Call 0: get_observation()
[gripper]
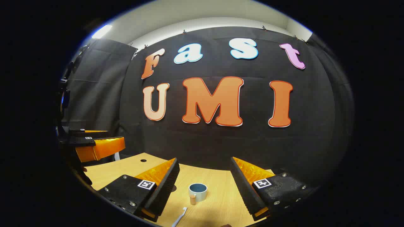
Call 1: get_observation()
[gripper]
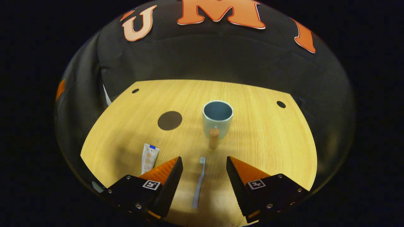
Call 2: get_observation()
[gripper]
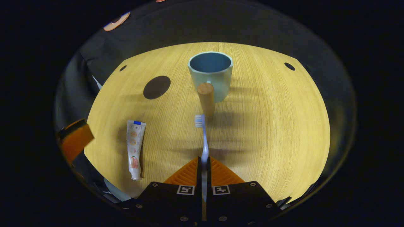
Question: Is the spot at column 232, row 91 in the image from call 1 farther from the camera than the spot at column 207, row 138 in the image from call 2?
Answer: Yep.

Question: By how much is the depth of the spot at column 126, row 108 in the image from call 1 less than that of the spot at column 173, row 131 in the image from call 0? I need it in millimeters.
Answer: 240 millimeters.

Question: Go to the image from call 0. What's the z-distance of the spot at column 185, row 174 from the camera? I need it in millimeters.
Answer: 542 millimeters.

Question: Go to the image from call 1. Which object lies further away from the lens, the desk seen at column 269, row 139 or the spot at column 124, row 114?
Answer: The spot at column 124, row 114.

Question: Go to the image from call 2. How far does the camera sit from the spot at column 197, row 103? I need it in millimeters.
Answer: 232 millimeters.

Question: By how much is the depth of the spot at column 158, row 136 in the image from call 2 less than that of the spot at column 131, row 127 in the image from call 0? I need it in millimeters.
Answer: 527 millimeters.

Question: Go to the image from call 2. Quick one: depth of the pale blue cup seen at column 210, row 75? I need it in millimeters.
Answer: 138 millimeters.

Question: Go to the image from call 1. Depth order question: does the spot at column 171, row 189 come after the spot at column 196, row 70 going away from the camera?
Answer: Nope.

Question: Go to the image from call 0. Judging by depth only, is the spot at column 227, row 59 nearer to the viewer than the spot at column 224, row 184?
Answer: Nope.

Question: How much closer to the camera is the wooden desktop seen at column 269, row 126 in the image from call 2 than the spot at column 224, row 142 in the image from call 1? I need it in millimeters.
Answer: 97 millimeters.

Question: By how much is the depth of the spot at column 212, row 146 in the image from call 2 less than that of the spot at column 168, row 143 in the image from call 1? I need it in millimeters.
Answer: 99 millimeters.

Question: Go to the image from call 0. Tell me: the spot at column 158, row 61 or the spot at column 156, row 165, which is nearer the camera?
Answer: The spot at column 156, row 165.

